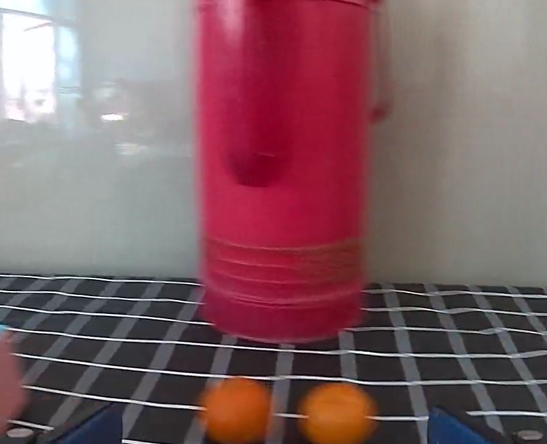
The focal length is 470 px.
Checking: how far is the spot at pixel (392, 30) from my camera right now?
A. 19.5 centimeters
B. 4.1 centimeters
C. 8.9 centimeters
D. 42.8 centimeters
D
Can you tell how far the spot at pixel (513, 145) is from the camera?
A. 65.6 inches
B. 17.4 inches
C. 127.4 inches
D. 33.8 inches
B
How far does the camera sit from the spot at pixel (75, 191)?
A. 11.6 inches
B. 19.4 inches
B
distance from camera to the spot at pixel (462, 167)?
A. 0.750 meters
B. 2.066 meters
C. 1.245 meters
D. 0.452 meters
D
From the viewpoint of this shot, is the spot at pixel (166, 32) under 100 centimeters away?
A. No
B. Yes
B
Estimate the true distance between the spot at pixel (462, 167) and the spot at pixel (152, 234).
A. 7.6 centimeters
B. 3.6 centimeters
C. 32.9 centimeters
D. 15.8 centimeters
C
